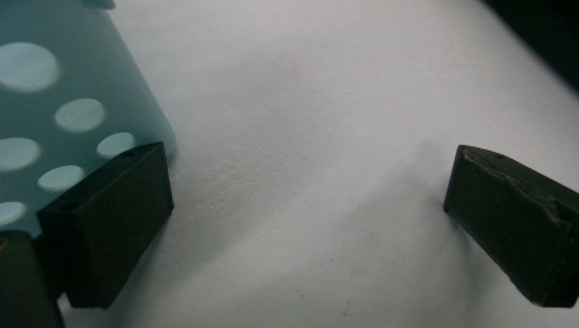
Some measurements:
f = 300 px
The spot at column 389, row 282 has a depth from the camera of 0.089 meters.
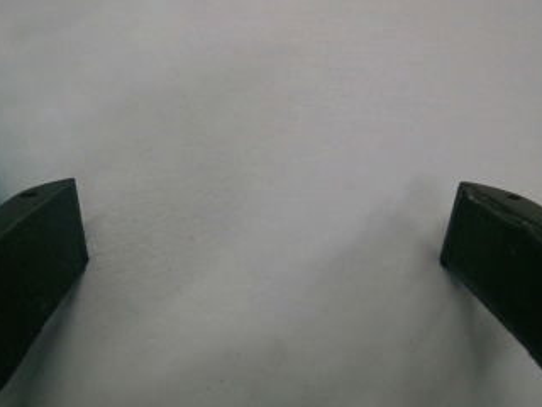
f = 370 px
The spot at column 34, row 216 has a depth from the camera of 0.065 meters.
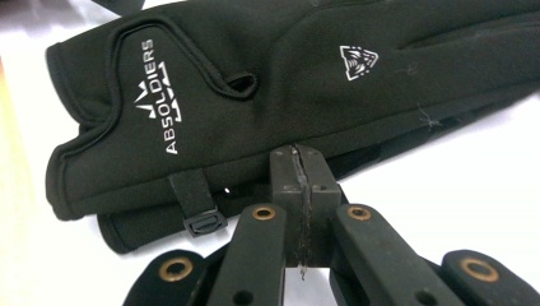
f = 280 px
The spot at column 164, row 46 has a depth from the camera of 0.126 meters.
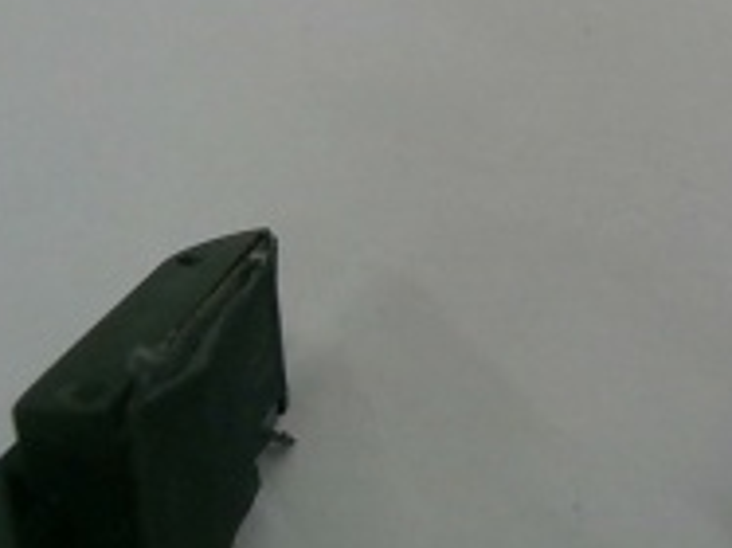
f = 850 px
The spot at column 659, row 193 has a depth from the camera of 0.115 meters.
